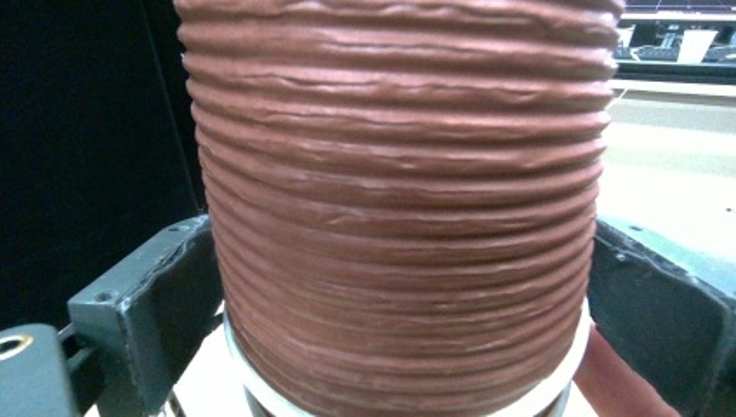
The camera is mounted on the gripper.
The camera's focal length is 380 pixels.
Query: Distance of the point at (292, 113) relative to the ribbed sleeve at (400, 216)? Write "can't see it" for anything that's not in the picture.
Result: Around 1.7 cm.
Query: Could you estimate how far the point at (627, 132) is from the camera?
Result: The point at (627, 132) sits about 123.6 cm away.
